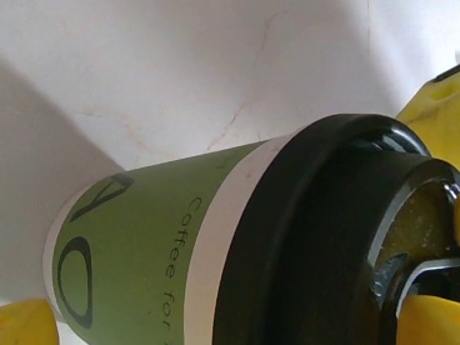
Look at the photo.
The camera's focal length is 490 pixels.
Is the cup near (148, 266) within 1cm of the gripper's fingertips in a straight line? Return JSON.
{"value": false}

Hey, is the black lid near (304, 279) at most 3cm away from the gripper's fingertips if you measure in a straight line? Return JSON.
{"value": true}

